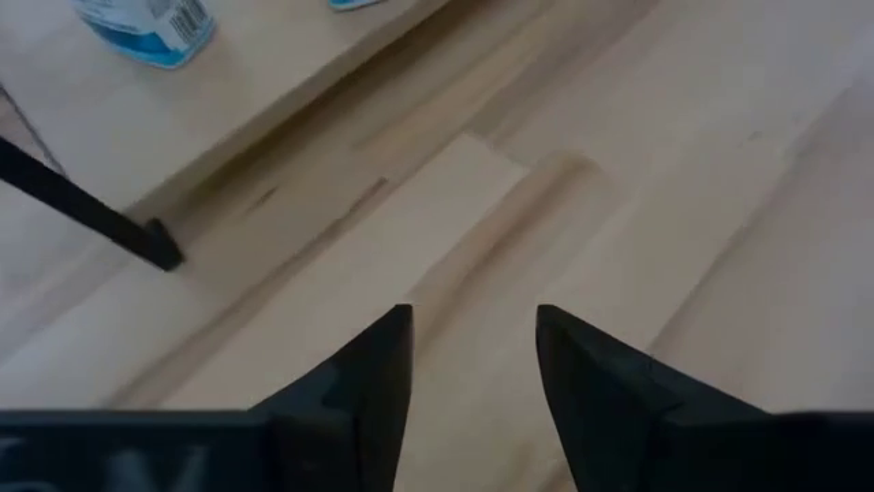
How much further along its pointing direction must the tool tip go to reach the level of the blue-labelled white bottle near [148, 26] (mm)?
109
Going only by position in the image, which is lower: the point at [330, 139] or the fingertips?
the fingertips
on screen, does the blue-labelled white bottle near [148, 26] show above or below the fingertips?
above
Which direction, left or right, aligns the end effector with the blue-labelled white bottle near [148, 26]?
left
